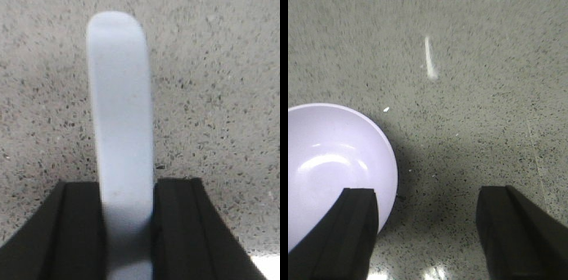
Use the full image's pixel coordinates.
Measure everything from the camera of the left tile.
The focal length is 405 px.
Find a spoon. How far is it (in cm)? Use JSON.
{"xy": [119, 106], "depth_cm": 9.2}
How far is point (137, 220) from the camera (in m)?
0.10
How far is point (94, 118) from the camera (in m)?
0.09
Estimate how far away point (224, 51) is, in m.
0.27
